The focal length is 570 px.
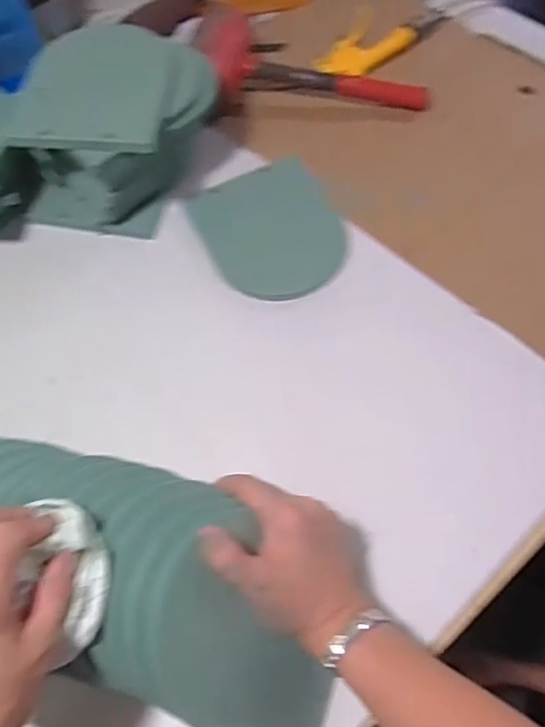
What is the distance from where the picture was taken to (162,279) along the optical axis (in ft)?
2.046

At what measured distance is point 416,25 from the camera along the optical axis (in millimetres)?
820

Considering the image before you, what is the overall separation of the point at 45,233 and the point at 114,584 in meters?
0.454

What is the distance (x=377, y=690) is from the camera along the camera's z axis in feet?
1.083

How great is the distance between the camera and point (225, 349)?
588 millimetres

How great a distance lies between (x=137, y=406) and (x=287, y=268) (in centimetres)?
21.7

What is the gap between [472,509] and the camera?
0.546 m

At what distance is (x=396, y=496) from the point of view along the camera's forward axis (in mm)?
566

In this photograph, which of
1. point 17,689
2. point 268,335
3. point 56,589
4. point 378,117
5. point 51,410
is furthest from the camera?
point 378,117

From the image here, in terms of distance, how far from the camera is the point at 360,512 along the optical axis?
564mm

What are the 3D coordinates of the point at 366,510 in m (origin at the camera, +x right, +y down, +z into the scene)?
(0.093, 0.146, 0.564)

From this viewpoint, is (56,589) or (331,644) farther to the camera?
(331,644)

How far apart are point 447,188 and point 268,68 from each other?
10.84 inches

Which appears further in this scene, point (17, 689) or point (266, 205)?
point (266, 205)

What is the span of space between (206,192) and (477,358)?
1.156 ft

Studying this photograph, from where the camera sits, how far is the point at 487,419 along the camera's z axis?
0.559 m

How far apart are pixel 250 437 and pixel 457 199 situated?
434 mm

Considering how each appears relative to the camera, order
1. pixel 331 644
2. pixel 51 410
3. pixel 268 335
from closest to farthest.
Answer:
pixel 331 644 → pixel 51 410 → pixel 268 335

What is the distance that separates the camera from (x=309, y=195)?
64.9cm

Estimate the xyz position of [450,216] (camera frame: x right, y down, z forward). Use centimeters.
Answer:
(23.2, -19.1, 77.1)

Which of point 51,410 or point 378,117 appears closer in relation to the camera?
point 51,410

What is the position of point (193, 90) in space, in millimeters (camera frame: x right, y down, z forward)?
(-82, -280, 606)

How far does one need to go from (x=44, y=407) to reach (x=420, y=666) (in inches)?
15.36
